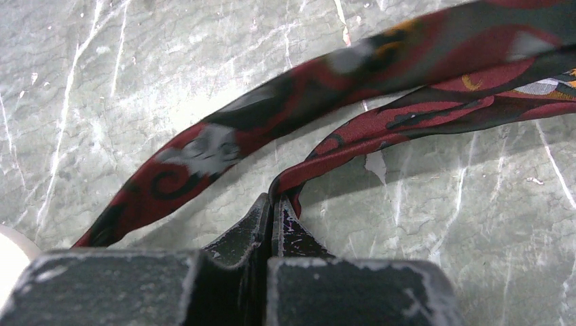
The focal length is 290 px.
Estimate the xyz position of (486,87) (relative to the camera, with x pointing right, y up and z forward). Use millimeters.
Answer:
(101, 39, 147)

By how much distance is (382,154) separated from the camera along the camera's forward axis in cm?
15.1

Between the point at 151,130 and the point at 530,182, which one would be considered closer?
the point at 530,182

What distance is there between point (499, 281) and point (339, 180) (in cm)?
8.9

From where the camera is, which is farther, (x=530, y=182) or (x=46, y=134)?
(x=46, y=134)

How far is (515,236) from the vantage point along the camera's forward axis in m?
0.139

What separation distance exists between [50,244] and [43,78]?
10.2 centimetres

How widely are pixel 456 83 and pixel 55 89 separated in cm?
23.3

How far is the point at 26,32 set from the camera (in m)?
0.187

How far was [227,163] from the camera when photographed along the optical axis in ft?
0.520

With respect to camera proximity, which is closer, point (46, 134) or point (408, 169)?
point (408, 169)

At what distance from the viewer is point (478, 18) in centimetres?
14.8

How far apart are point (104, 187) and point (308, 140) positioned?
0.120 metres

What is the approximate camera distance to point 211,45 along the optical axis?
170 mm

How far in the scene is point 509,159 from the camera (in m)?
0.144

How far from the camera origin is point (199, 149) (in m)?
0.152

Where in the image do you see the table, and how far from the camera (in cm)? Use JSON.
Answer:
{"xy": [136, 68], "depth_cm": 17.5}

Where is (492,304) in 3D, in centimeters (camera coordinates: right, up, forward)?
(9.7, -6.6, 13.7)

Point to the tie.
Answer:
[380, 121]
